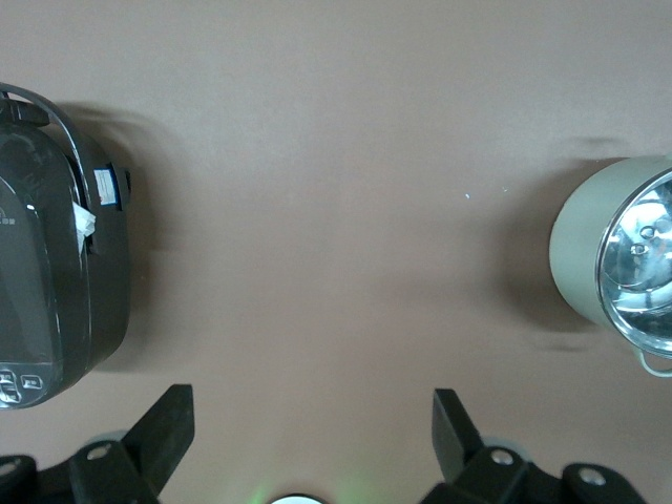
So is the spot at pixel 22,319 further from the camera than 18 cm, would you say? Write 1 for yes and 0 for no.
1

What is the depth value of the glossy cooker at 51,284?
Approximately 44.1 cm.

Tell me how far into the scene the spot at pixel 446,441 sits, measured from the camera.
13.2 cm.

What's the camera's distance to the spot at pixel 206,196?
I'd estimate 60.7 cm.

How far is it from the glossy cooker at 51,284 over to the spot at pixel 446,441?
They're about 46.7 cm apart.

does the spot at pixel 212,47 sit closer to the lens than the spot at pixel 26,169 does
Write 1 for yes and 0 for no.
0

